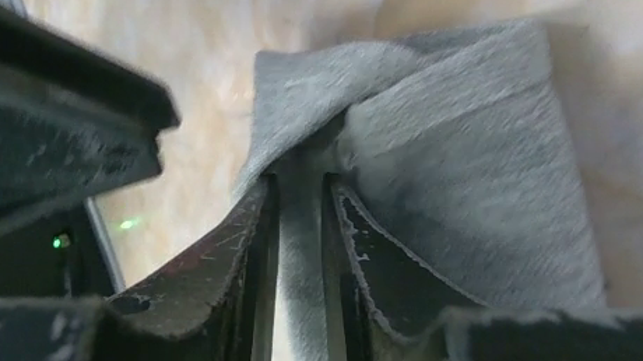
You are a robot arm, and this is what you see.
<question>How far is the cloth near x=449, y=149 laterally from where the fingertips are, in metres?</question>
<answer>0.030 m to the right</answer>
